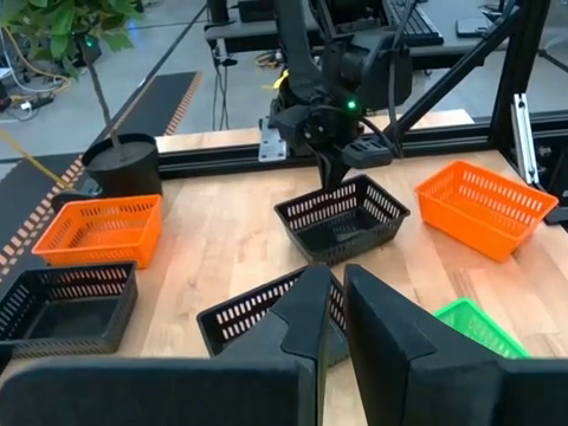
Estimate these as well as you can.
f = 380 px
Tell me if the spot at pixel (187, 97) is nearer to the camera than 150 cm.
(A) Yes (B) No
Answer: (B)
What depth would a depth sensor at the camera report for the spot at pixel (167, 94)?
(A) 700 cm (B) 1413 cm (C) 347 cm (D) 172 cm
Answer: (C)
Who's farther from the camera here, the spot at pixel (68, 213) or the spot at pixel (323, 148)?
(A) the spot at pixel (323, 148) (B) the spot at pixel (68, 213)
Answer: (B)
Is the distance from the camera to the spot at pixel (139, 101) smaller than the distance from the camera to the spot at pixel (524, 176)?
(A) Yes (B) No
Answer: (B)
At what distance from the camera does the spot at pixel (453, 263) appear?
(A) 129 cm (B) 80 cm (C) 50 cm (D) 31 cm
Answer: (C)
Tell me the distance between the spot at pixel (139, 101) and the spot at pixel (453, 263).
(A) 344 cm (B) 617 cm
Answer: (A)
